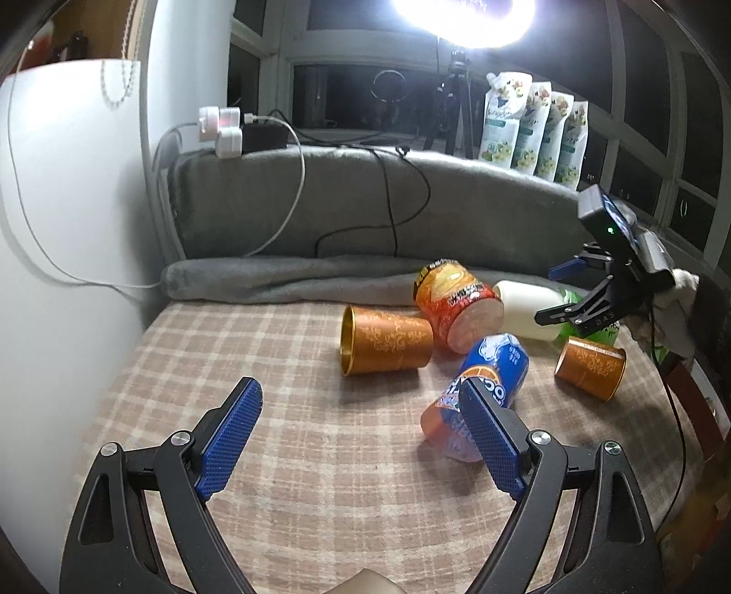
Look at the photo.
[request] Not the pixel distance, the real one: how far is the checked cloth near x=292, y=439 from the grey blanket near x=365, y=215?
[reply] 282 mm
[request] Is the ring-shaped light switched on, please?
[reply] Yes, the ring-shaped light is switched on.
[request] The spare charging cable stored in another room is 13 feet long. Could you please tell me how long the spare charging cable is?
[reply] The spare charging cable is 13 feet long.
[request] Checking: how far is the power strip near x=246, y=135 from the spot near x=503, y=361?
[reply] 399 mm
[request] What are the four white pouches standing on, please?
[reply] The ledge by the window
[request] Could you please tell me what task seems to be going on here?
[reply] Picking up cups and containers
